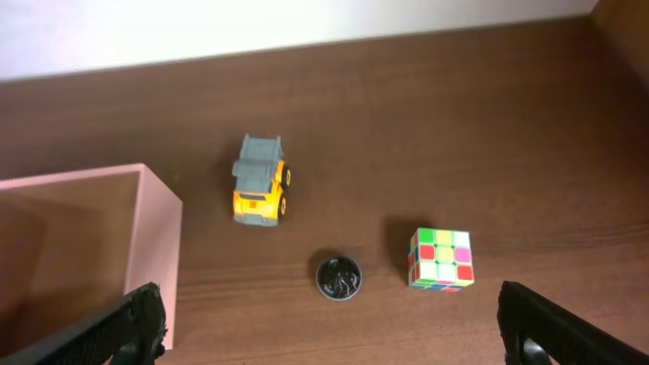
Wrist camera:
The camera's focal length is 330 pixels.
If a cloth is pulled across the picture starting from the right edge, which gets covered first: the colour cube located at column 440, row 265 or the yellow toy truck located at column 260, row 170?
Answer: the colour cube
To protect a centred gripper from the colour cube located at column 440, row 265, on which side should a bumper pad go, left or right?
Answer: right
